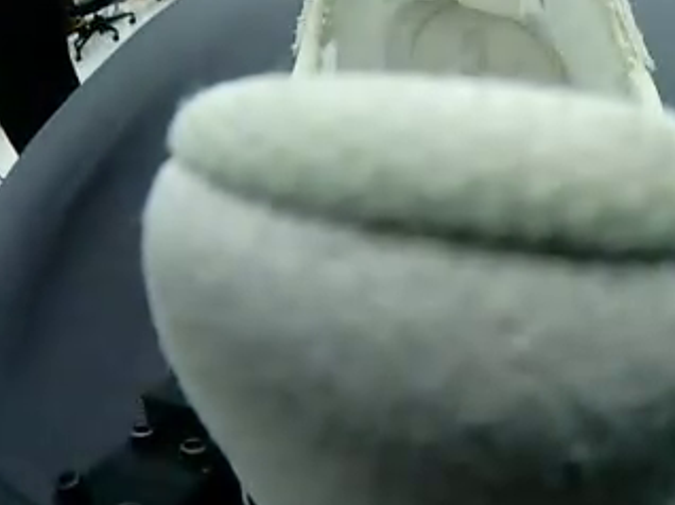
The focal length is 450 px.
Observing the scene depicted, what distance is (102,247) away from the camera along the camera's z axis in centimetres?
21.3

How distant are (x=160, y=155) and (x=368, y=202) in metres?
0.24

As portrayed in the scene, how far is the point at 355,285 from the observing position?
4.8 cm

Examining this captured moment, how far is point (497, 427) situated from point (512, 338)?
0.01 metres

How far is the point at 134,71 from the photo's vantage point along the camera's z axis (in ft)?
1.20

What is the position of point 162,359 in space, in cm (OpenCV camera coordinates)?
(-7.0, 4.2, 16.2)

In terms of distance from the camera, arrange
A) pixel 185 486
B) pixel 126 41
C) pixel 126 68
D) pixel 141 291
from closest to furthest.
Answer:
pixel 185 486, pixel 141 291, pixel 126 68, pixel 126 41

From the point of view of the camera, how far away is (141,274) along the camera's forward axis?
19.3 cm

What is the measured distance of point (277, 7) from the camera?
1.267ft

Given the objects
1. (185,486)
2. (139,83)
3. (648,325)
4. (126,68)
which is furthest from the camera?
(126,68)

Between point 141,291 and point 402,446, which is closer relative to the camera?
point 402,446

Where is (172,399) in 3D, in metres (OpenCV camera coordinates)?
(-0.033, 0.028, 0.079)

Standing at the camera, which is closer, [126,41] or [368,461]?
[368,461]

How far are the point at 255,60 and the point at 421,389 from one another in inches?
12.31

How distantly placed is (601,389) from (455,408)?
1.6 centimetres

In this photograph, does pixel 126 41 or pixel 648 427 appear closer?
pixel 648 427

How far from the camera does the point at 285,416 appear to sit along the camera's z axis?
0.05 metres

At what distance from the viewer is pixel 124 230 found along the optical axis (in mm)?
217

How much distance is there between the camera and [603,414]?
40 millimetres

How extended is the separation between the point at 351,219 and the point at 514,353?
0.02 metres

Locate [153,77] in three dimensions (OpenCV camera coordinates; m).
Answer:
(-0.167, -0.138, 0.341)

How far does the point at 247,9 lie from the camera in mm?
402

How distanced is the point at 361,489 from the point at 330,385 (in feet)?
0.05
